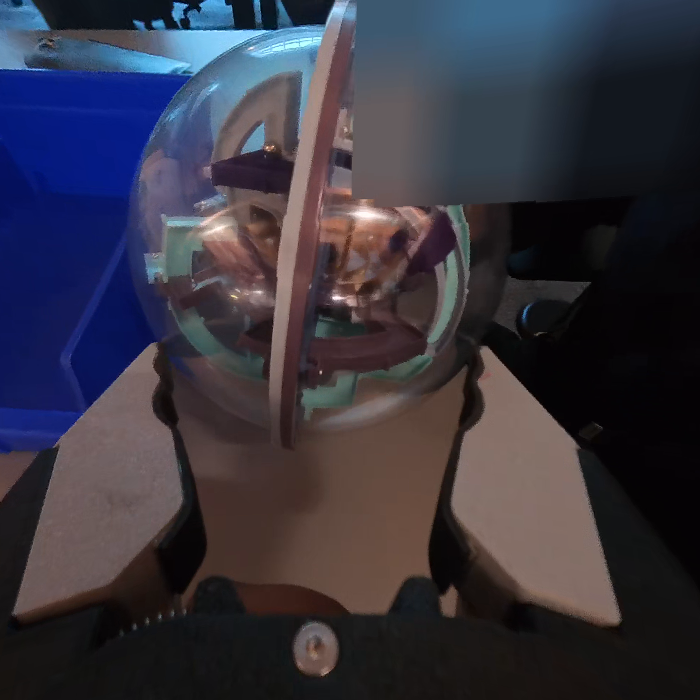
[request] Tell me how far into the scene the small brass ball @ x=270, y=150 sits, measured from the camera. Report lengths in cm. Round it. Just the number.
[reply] 10
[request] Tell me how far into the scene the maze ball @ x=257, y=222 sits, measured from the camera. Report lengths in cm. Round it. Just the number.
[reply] 10
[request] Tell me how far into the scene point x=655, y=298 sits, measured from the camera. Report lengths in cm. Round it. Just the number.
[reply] 23
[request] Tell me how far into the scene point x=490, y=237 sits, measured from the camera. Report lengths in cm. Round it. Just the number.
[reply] 12
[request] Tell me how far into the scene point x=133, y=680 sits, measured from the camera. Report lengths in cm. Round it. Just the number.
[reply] 4
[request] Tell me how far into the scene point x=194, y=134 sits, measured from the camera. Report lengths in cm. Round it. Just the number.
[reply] 11
